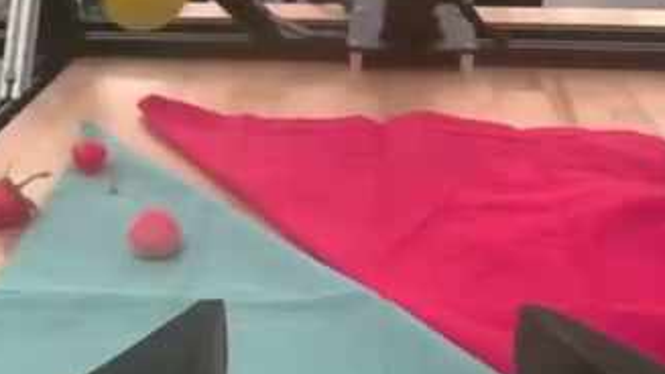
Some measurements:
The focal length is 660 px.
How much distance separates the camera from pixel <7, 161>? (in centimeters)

50.9 cm.

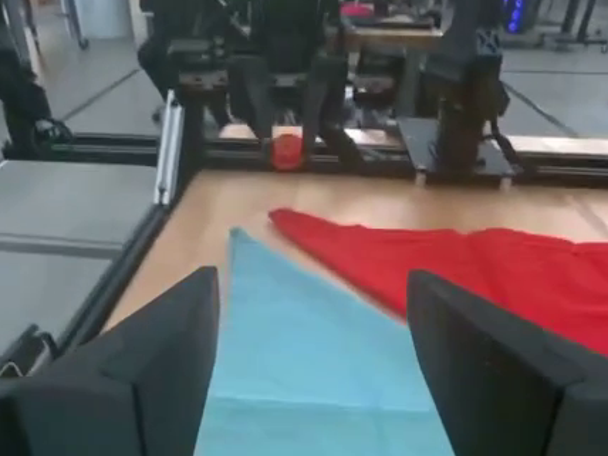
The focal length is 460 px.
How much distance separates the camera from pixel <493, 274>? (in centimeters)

43.7 cm.

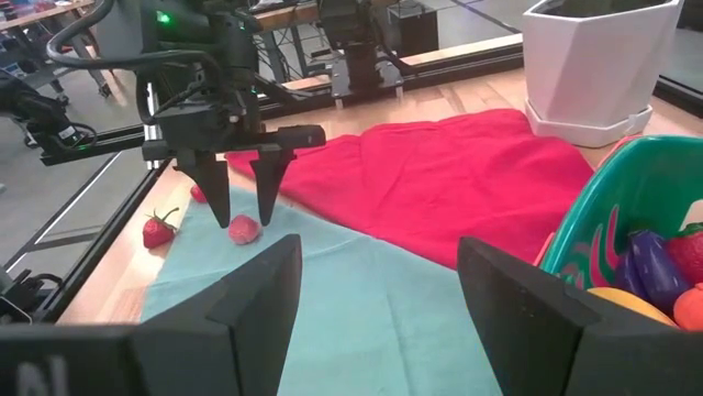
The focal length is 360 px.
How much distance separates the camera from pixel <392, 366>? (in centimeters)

24.2 cm.

